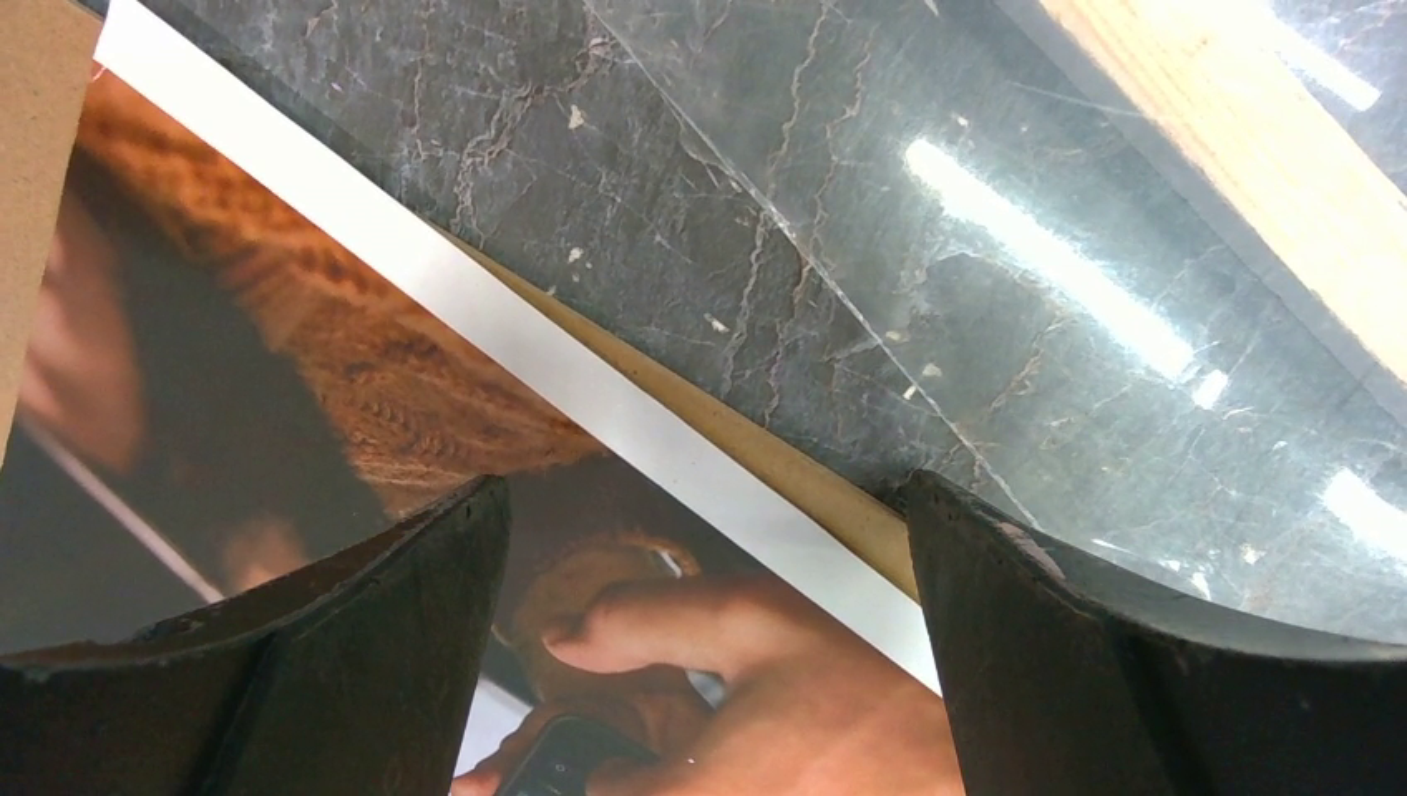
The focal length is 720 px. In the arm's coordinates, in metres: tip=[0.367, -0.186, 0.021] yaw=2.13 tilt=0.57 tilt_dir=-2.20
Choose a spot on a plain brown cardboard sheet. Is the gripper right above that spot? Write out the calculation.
Plain brown cardboard sheet: pixel (45, 103)
Spot straight below the gripper: (711, 477)
Error right in the picture ~ -0.145 m
Error up in the picture ~ 0.075 m
Picture right, in the arm's axes = (cos(yaw), sin(yaw)) = (cos(2.13), sin(2.13)) = (-0.531, 0.848)
Picture up, in the arm's axes = (-sin(yaw), cos(yaw)) = (-0.848, -0.531)
Move = error right * picture right + error up * picture up = -0.145 * (-0.531, 0.848) + 0.075 * (-0.848, -0.531) = (0.013, -0.163) m
Target = tip + move = (0.367, -0.186) + (0.013, -0.163) = (0.380, -0.349) m
Distance to move = sqrt(0.013**2 + (-0.163)**2) = 0.164 m
Lined up (within 0.02 m)? 0.164 >= 0.02, so no
